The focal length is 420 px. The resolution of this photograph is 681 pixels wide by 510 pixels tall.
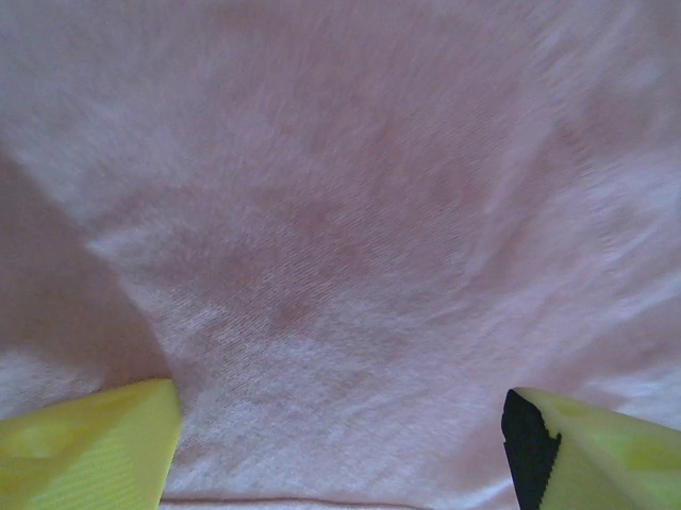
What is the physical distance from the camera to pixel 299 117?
0.265 feet

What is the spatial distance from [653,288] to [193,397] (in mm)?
145

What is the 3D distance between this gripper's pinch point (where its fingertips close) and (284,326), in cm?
2.4

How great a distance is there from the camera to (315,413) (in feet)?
0.394

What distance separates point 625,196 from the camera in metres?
0.113

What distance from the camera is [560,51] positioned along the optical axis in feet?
0.290

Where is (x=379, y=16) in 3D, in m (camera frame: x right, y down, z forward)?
(0.008, -0.044, 0.076)

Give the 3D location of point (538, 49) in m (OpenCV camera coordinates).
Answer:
(0.043, -0.043, 0.087)

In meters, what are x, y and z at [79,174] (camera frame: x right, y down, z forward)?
(-0.046, -0.015, 0.075)

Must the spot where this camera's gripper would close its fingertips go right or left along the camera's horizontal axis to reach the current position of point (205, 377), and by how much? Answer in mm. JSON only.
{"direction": "left", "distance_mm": 33}

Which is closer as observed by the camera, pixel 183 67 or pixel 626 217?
pixel 183 67

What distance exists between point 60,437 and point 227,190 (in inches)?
2.10

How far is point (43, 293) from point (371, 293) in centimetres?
7.1

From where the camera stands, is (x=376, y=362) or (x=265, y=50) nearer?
(x=265, y=50)

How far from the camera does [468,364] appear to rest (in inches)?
5.02

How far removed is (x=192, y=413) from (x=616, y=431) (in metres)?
0.093

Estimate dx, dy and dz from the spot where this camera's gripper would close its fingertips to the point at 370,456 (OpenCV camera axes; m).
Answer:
(0.010, 0.031, 0.042)

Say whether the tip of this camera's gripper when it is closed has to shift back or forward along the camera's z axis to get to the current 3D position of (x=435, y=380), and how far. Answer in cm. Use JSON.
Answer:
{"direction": "forward", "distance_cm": 3.3}

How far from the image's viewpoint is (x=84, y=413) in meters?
0.079

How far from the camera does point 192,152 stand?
79 millimetres

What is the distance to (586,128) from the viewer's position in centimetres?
9.9

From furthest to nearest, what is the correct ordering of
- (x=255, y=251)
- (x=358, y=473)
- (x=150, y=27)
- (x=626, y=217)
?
(x=358, y=473) > (x=626, y=217) > (x=255, y=251) > (x=150, y=27)

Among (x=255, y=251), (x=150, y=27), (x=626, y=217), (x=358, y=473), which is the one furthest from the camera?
(x=358, y=473)

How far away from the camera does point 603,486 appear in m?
0.058

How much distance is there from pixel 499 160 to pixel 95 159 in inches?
3.33

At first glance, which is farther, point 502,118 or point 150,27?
point 502,118

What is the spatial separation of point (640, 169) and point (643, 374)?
9.0 centimetres
